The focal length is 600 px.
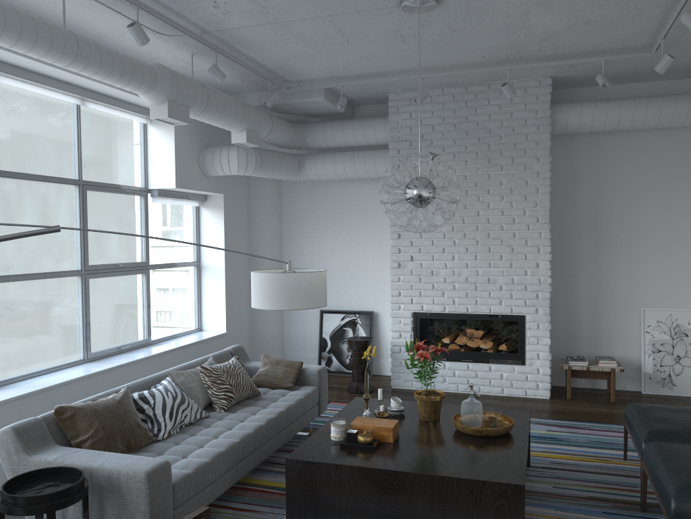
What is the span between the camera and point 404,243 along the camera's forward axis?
6439 millimetres

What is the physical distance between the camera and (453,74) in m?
5.53

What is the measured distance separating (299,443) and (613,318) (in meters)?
3.69

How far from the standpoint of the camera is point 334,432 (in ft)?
12.1

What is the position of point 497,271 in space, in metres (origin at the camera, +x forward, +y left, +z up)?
(6.15, -1.57, -0.12)

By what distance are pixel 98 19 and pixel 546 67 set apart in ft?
12.8

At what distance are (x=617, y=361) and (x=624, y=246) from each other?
4.01 ft

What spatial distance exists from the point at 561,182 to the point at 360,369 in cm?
296

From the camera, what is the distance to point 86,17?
4225 millimetres

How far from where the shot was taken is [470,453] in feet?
11.3

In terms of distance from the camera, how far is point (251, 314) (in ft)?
24.2

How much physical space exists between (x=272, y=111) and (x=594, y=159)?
355 cm

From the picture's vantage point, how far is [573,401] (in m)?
5.97

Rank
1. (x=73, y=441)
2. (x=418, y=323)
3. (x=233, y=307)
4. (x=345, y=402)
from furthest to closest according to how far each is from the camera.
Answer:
(x=233, y=307) > (x=418, y=323) > (x=345, y=402) > (x=73, y=441)

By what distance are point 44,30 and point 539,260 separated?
15.4ft

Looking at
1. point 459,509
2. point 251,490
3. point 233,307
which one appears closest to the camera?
point 459,509

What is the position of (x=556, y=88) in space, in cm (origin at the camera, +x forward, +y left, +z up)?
(641, -226, 183)

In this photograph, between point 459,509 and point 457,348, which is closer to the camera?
point 459,509

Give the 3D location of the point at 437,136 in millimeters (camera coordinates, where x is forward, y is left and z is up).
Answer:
(6295, -969, 1296)

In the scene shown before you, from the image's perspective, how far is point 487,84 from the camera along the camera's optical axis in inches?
241

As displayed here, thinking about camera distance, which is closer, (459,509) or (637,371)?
(459,509)

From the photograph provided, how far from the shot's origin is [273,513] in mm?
3566
